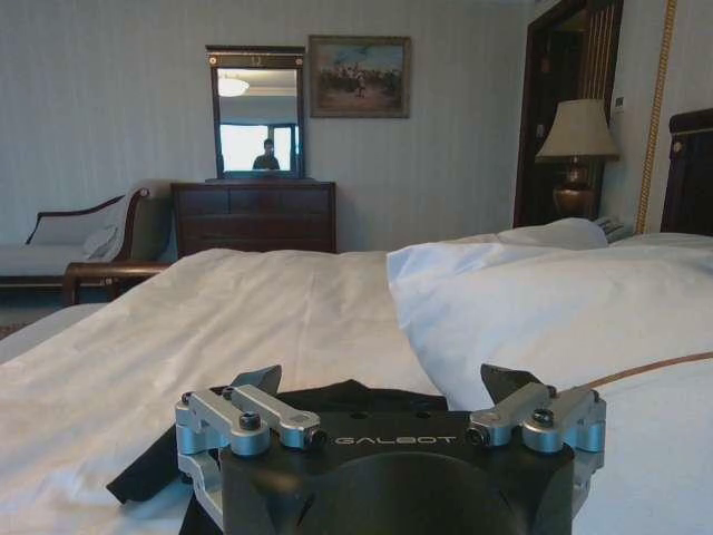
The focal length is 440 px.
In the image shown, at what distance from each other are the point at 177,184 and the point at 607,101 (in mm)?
2813

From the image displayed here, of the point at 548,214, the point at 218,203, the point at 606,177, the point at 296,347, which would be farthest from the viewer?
the point at 548,214

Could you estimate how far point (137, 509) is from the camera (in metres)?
0.400

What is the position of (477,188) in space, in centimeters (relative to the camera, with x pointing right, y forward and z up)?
(102.1, 377.1, 72.1)

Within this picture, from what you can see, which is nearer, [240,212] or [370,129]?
[240,212]

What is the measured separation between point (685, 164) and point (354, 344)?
195.5cm

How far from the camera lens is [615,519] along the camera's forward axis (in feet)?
0.922

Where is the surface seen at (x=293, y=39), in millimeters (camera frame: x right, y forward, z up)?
(-504, 3403, 1816)

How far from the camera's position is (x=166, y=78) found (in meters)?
3.382

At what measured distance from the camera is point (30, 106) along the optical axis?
3.352m

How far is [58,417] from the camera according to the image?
547 mm

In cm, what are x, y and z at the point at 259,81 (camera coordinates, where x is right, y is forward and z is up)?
(-77.5, 341.8, 149.1)

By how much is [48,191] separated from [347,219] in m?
2.408

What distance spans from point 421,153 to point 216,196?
1.695 meters

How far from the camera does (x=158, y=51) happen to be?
3337 mm

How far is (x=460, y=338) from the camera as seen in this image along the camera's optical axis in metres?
0.483

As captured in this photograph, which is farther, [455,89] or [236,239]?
[455,89]

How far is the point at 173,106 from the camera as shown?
343.0 centimetres

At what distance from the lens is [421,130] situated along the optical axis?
11.930 ft

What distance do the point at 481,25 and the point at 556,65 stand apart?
2.205 feet

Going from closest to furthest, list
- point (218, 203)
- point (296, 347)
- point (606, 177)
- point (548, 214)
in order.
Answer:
point (296, 347) → point (606, 177) → point (218, 203) → point (548, 214)

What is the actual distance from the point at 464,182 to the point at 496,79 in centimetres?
86.1
